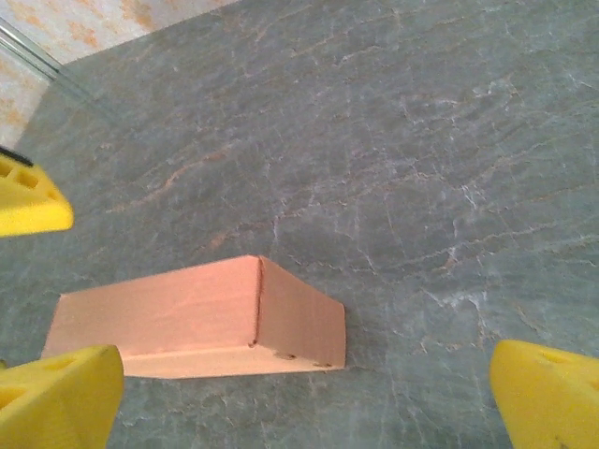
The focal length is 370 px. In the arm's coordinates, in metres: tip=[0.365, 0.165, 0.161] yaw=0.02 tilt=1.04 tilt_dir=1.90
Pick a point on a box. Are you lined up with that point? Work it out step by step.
Box: pixel (231, 317)
Going straight down, the gripper lands at: (422, 393)
Error right in the picture ≈ -0.056 m
Error up in the picture ≈ 0.026 m
Picture right, in the arm's axes = (cos(yaw), sin(yaw)) = (cos(0.02), sin(0.02)) = (1.000, 0.020)
Picture up, in the arm's axes = (-sin(yaw), cos(yaw)) = (-0.020, 1.000)
Move = error right * picture right + error up * picture up = -0.056 * (1.000, 0.020) + 0.026 * (-0.020, 1.000) = (-0.057, 0.025) m
Goal = tip + move = (0.365, 0.165) + (-0.057, 0.025) = (0.308, 0.190) m
Length of the move = sqrt((-0.057)^2 + 0.025^2) = 0.062 m
Lined up (within 0.02 m)? 0.062 >= 0.02, so no
